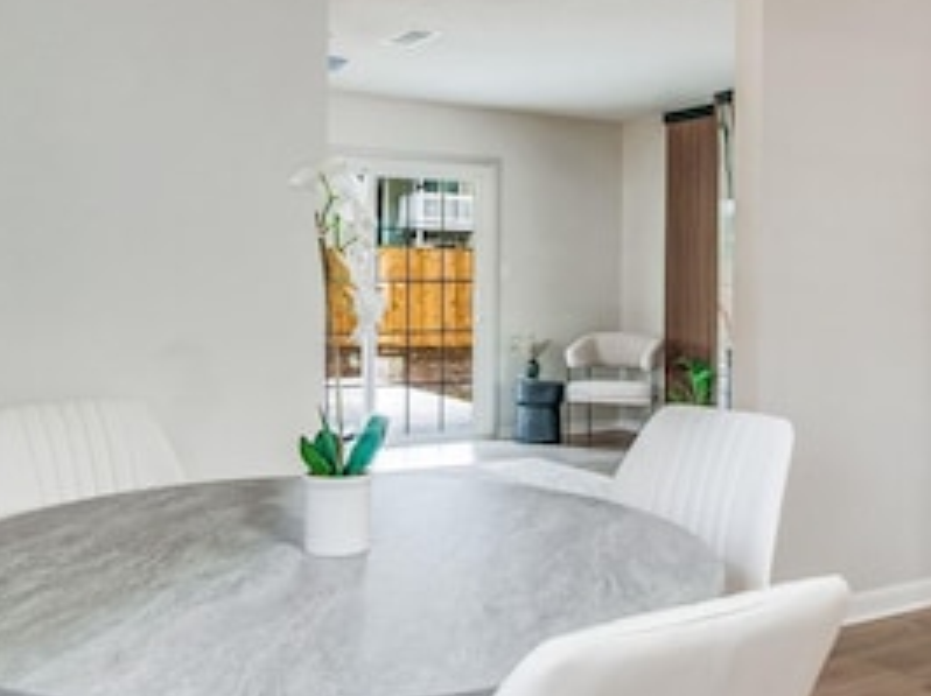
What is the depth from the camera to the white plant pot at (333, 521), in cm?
149.5
